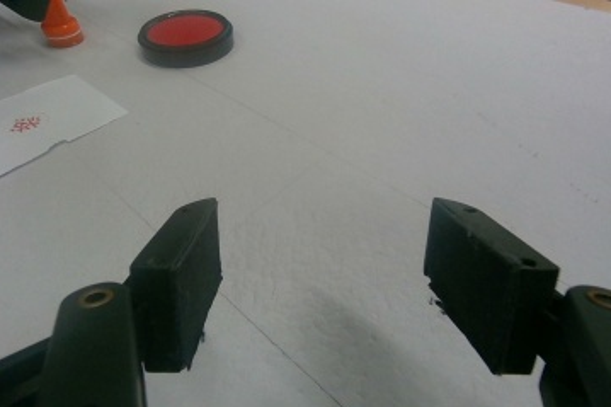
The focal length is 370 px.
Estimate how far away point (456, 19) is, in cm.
30.4
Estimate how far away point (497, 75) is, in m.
0.245
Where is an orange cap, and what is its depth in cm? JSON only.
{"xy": [62, 28], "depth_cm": 27.3}
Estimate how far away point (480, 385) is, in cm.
11.9
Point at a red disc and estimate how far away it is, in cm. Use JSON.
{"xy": [181, 29], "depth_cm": 27.3}
